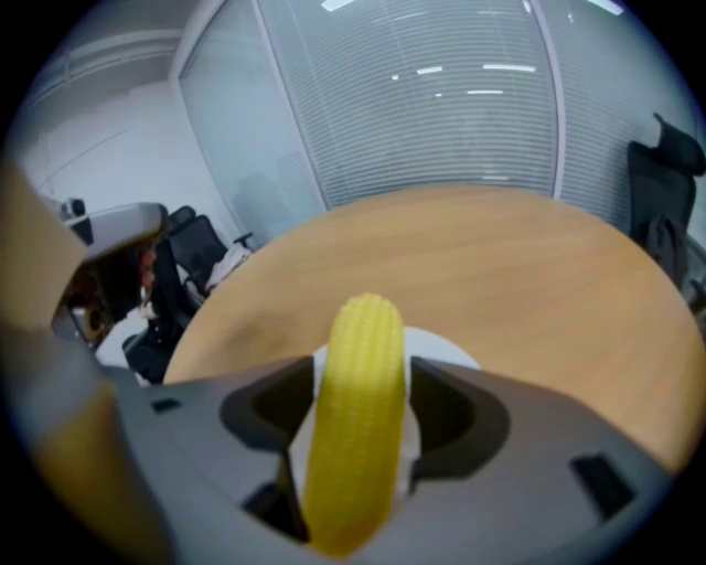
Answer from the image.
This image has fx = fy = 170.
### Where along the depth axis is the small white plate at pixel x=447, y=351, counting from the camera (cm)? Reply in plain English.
Looking through the camera, the small white plate at pixel x=447, y=351 is about 10.9 cm away.

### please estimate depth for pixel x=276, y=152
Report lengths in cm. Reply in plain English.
The estimated depth of pixel x=276, y=152 from the camera is 75.0 cm.

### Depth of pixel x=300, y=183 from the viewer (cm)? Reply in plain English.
Pixel x=300, y=183 appears at a camera distance of 84.0 cm.

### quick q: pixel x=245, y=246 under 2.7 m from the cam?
yes

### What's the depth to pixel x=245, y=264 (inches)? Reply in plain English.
In camera coordinates, pixel x=245, y=264 has a depth of 16.0 in.

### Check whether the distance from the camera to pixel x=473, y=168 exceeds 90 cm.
no

